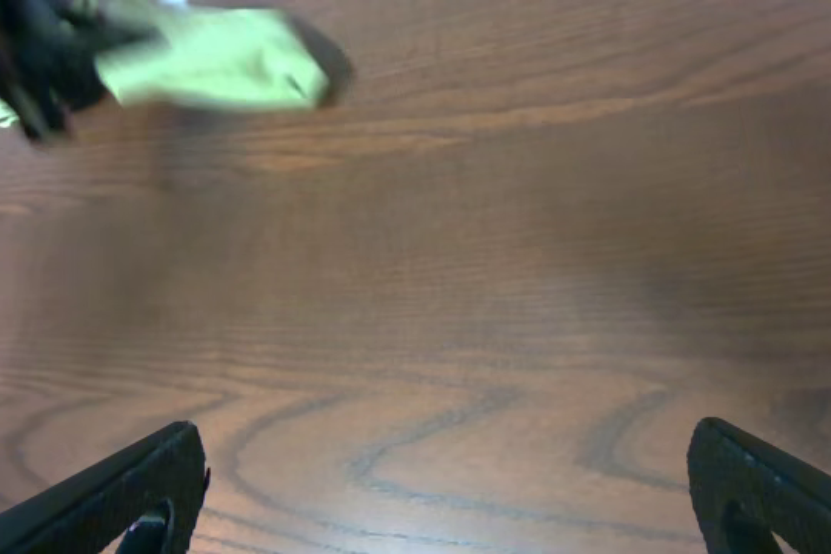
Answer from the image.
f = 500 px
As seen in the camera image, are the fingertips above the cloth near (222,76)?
no
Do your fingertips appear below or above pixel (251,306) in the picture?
below
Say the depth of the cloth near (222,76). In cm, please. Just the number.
37.6
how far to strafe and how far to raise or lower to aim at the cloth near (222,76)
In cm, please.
left by 16.6 and up by 5.2
